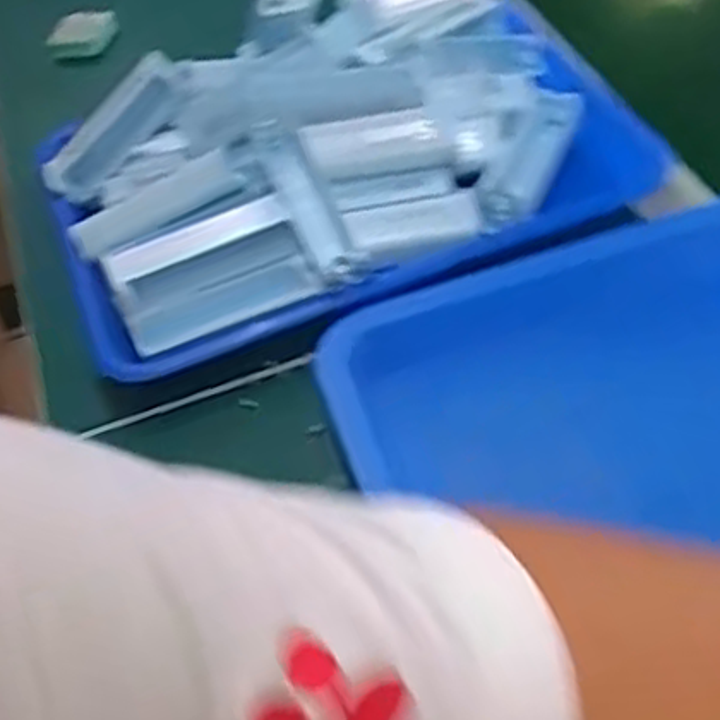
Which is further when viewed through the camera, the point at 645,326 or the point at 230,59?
the point at 230,59

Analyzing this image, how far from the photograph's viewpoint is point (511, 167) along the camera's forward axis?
623 mm

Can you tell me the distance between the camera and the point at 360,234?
24.20 inches

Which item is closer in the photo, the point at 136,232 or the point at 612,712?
the point at 612,712

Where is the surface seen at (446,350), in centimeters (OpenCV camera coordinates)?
(4.4, -0.5, 56.2)

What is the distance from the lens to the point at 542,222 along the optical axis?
58.9cm

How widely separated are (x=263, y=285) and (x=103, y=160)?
16.2cm

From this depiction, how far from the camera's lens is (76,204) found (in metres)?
0.65

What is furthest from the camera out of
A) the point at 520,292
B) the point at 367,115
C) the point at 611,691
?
the point at 367,115

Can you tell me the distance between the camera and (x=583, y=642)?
231mm

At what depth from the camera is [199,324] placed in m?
0.56

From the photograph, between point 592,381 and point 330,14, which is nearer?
point 592,381

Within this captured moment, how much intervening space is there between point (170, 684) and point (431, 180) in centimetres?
48.0

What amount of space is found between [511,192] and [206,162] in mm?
170

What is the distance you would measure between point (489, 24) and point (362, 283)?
220 millimetres

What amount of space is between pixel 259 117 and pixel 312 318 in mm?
138

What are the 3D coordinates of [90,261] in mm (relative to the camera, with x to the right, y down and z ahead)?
(-155, -57, 612)

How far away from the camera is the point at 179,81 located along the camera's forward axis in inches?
25.55

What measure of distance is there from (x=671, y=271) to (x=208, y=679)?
1.434ft

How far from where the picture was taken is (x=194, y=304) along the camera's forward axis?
0.56 m

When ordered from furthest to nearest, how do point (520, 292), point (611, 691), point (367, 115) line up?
point (367, 115), point (520, 292), point (611, 691)

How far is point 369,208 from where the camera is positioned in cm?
62.1

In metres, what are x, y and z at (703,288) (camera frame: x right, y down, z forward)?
(0.173, -0.036, 0.563)
